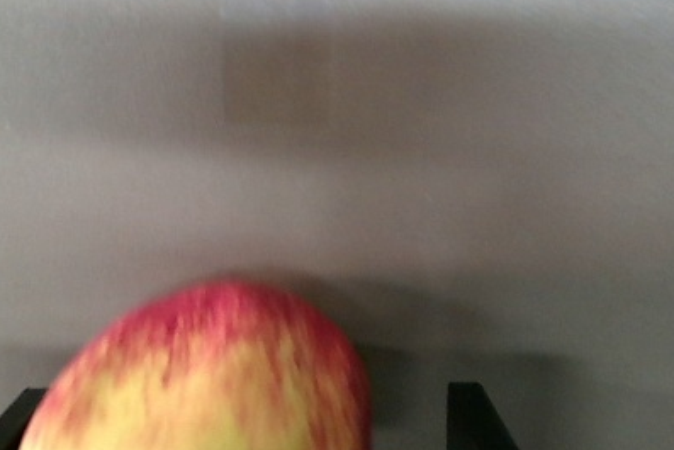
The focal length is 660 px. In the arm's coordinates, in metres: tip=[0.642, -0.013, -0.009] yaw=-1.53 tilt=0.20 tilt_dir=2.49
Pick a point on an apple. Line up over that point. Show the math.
Apple: at (196, 427)
Going straight down, the gripper lands at: (257, 400)
Error right in the image ≈ 0.002 m
Error up in the image ≈ 0.035 m (measured parallel to the ground, though from here the point appears below the landing spot)
Image right, in the arm's axes = (cos(yaw), sin(yaw)) = (cos(-1.53), sin(-1.53)) = (0.041, -0.999)
Image up, in the arm's axes = (-sin(yaw), cos(yaw)) = (0.999, 0.041)
Move = error right · image right + error up · image up = 0.002 · (0.041, -0.999) + 0.035 · (0.999, 0.041) = (0.035, -0.001) m
Goal = tip + move = (0.642, -0.013) + (0.035, -0.001) = (0.677, -0.014) m
Distance to move = √(0.035² + (-0.001)²) = 0.035 m
Already lined up (within 0.02 m)? 0.035 ≥ 0.02, so no
